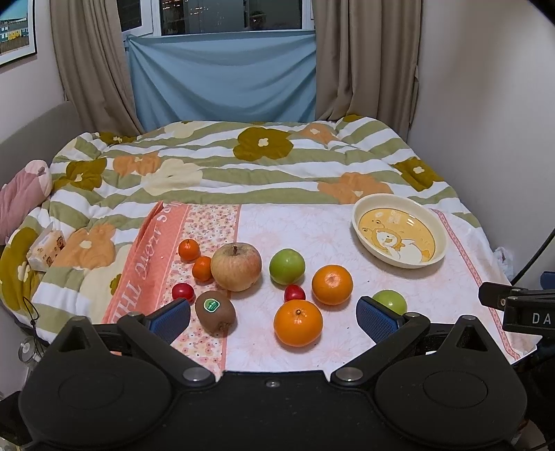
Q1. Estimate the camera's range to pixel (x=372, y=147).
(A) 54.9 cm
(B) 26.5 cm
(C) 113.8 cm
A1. (C) 113.8 cm

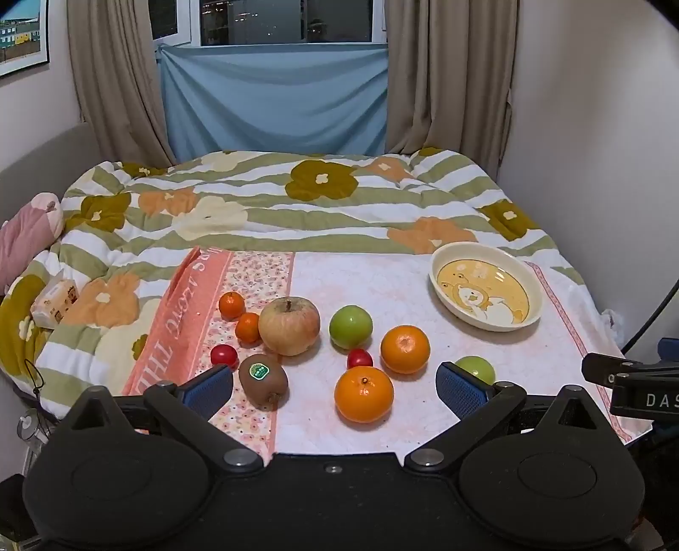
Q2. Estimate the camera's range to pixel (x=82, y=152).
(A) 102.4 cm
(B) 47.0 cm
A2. (A) 102.4 cm

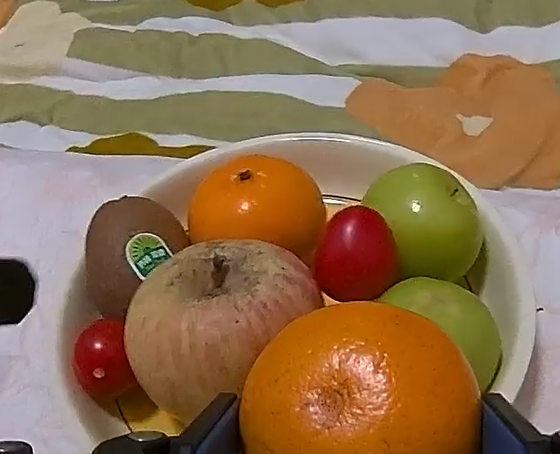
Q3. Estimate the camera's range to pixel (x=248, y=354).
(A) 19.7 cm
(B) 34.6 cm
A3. (A) 19.7 cm

